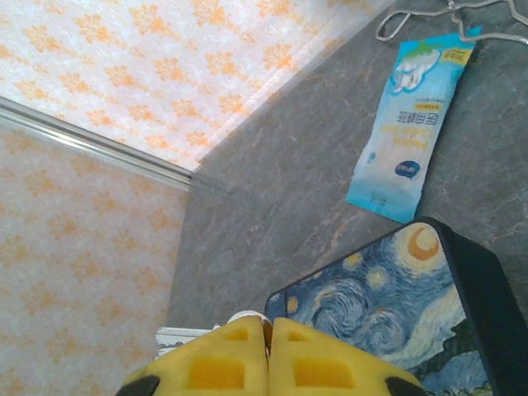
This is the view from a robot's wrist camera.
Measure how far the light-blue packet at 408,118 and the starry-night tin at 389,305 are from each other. approximately 191mm
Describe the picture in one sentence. A gripper hovers over a grey surface holding a box with a swirling night-sky painting, a packet with printed text and a bent wire hanger, beside a flower-patterned covering.
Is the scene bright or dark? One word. Bright
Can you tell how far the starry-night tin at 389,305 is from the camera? approximately 221mm
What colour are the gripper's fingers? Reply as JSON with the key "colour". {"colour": "yellow"}
